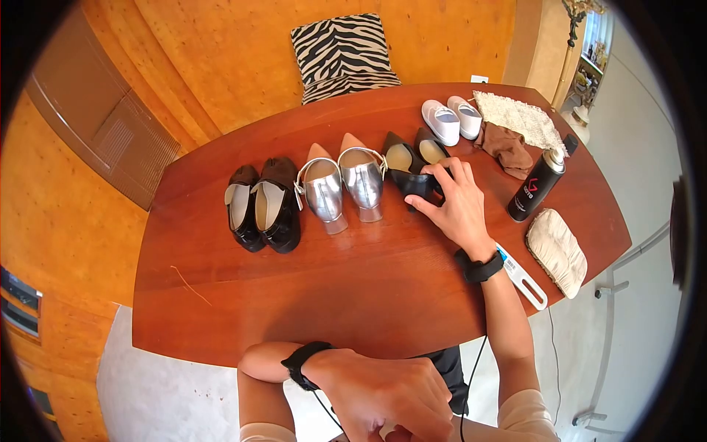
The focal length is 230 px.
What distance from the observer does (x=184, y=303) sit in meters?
0.44

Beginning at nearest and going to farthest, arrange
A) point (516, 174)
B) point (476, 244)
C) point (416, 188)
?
point (476, 244)
point (416, 188)
point (516, 174)

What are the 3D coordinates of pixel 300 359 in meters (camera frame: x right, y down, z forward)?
(-0.042, 0.130, 0.203)

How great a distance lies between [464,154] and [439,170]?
25.6 cm

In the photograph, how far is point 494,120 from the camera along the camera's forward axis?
492 mm

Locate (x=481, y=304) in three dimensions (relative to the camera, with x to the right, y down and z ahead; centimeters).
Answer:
(23.2, 11.9, 31.1)

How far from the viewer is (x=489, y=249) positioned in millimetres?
283

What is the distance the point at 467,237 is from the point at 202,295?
0.55 m

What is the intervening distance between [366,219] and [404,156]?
0.17 m

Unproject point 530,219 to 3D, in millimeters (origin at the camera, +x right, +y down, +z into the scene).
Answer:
(409, -29, 362)

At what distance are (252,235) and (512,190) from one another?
58.9 cm

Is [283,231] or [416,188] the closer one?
[416,188]

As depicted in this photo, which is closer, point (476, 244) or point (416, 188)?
point (476, 244)

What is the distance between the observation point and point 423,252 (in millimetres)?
397

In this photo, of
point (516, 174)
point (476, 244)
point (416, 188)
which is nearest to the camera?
point (476, 244)

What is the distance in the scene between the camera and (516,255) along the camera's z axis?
1.150 feet

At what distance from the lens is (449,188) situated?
29.2 cm

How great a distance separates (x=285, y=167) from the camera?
51.0 cm

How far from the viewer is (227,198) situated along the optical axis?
17.76 inches

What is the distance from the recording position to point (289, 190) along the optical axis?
0.46 meters

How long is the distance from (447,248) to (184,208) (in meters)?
0.73

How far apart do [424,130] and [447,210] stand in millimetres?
291

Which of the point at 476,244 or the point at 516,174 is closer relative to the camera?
the point at 476,244
